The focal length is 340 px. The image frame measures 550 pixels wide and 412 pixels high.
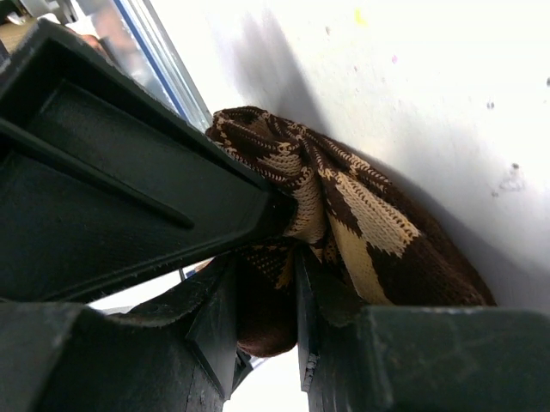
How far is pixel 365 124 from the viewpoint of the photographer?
8.8 centimetres

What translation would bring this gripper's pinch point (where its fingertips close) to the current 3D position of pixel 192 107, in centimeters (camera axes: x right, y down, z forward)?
(-6.4, -9.3, 10.9)

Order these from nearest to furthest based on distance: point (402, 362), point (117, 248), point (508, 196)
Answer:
point (402, 362)
point (508, 196)
point (117, 248)

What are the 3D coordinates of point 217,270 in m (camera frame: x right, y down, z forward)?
(-0.020, 0.020, 0.104)

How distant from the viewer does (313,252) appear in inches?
4.85

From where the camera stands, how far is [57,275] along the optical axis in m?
0.079

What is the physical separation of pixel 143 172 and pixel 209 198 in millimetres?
19

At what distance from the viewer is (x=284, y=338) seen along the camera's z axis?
13.0 cm

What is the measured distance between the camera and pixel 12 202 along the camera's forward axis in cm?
7.5

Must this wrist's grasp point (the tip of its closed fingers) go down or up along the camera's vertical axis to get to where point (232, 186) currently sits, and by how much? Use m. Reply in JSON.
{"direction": "up", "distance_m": 0.024}

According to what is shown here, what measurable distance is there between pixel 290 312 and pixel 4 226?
0.094 meters

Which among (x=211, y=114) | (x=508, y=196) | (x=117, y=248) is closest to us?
(x=508, y=196)

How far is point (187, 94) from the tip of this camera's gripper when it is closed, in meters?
0.157

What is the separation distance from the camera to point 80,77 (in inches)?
3.11

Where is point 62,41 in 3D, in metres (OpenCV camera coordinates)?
(-0.046, -0.034, 0.070)

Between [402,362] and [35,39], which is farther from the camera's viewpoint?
[35,39]

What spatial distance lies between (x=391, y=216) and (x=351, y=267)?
2.7cm

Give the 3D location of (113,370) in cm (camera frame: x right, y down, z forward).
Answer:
(-2.1, 2.1, 4.2)

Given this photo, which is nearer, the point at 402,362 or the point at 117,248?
the point at 402,362

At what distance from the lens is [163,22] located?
0.200m

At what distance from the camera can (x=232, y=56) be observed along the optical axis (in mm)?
138

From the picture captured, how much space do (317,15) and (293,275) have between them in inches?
3.44

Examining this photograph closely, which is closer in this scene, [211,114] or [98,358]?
[98,358]

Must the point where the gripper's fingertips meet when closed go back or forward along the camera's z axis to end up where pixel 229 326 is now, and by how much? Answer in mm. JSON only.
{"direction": "back", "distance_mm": 44}

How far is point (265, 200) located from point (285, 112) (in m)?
0.040

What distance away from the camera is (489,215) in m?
0.070

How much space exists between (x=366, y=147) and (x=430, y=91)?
0.030 metres
